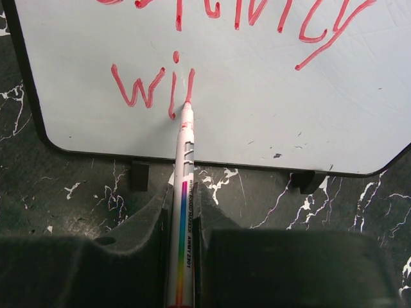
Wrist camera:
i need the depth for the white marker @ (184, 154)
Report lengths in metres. approx. 0.150 metres
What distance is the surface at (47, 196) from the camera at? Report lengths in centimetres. approx. 22.1 centimetres
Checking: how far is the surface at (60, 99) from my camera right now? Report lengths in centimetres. approx. 17.1 centimetres
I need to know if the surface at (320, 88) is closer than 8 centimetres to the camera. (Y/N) N
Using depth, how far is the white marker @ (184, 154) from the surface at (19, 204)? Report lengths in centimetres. approx. 15.7 centimetres
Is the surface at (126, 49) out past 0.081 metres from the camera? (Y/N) Y
